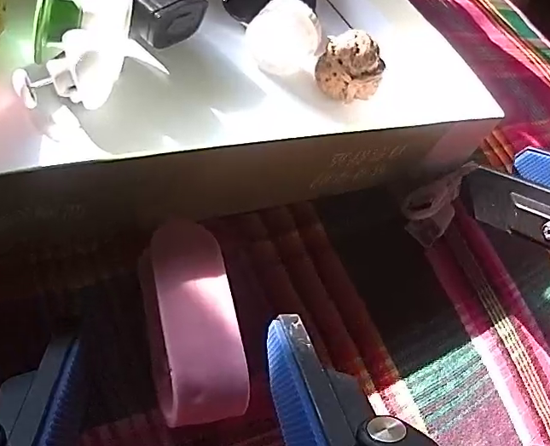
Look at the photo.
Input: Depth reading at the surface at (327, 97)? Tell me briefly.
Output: Close to 0.211m.
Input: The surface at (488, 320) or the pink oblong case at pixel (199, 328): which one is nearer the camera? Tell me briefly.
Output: The pink oblong case at pixel (199, 328), by the look of it.
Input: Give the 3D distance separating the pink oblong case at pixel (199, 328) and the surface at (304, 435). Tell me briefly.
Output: approx 0.038m
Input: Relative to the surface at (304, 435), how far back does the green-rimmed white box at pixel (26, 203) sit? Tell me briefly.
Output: By about 0.021m.
